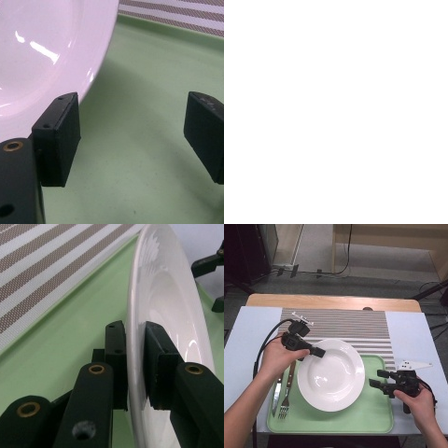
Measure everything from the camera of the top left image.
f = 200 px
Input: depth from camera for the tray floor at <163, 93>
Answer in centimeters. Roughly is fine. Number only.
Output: 16
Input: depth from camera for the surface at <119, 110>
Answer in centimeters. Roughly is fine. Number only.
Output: 17
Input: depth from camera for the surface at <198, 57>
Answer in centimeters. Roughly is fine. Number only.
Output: 17
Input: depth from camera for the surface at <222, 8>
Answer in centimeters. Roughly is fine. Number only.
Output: 20
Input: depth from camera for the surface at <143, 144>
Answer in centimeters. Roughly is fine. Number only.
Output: 14
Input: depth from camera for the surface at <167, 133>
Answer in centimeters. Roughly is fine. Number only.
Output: 14
